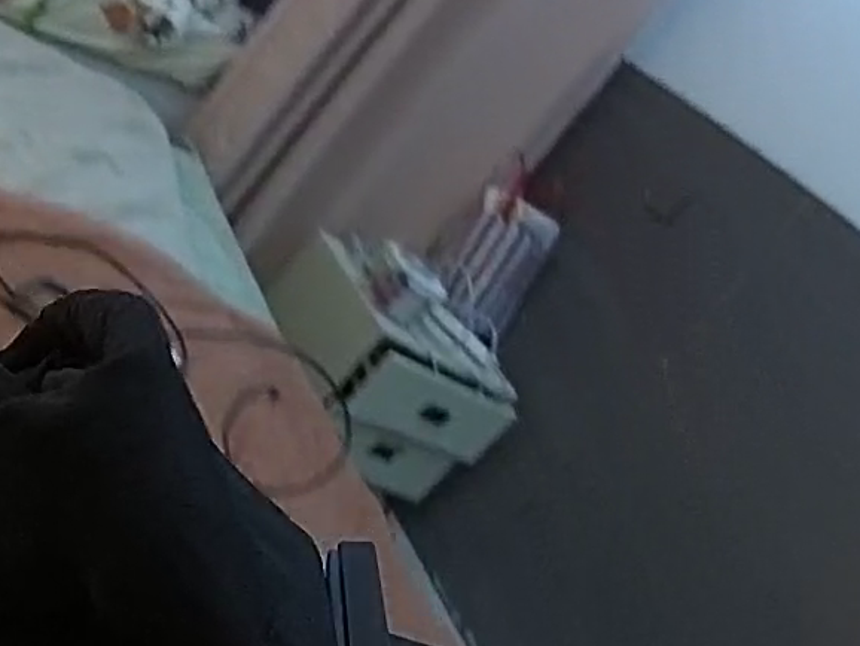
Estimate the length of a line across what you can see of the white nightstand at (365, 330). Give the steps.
Physical size ≈ 54.4 cm
Edges: (307, 247), (460, 463)
Size in the image = sqrt((460 - 307)^2 + (463 - 247)^2) = 265 px
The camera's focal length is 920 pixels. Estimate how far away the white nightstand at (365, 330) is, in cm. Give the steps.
Depth = focal length * physical size / size in the image = 920 * 54.4 / 265 = 188.9 cm
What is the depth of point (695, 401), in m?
1.58
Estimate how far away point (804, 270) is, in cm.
150.3
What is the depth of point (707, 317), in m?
1.62
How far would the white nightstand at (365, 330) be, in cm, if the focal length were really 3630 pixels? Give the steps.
Depth = focal length * physical size / size in the image = 3630 * 54.4 / 265 = 745.2 cm
